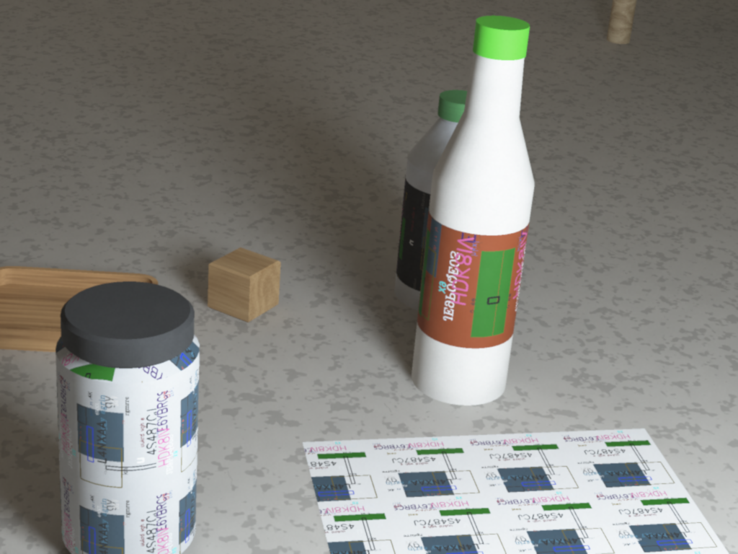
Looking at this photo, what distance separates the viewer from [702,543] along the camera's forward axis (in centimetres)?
69.0

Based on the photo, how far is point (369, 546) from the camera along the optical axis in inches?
26.25

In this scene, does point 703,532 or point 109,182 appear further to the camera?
point 109,182

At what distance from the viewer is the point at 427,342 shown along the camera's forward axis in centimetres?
79.2

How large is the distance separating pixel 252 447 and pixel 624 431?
225 millimetres

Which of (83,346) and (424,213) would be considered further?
(424,213)

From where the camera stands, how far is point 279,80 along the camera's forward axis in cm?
134.4

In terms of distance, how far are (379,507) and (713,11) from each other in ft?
4.10

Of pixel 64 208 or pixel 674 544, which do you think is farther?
pixel 64 208

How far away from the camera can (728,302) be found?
95.5 centimetres

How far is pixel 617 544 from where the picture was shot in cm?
68.4

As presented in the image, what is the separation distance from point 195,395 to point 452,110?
324 millimetres

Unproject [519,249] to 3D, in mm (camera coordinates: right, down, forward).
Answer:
(88, -16, 764)

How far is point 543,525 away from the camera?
27.32 inches

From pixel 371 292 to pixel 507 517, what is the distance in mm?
267

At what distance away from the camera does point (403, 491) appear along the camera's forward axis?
0.71 metres

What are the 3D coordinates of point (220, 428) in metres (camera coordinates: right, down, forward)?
(-0.086, 0.088, 0.755)
